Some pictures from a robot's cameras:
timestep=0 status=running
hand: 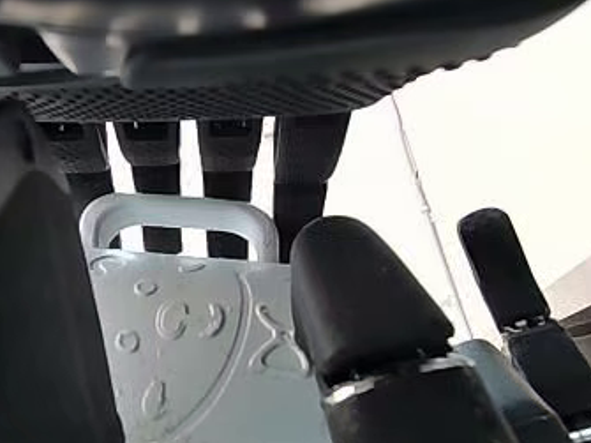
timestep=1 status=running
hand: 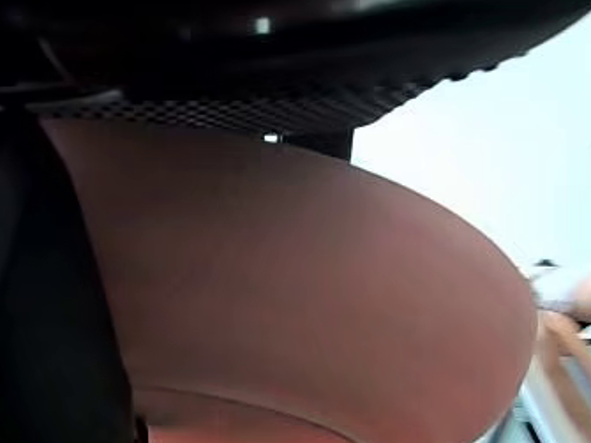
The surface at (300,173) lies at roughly 82mm from the camera.
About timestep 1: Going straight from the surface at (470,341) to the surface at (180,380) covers 52mm.
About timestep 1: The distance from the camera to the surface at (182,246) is 73mm.
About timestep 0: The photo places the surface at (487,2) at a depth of 58mm.
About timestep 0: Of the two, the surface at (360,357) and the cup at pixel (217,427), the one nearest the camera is the surface at (360,357).
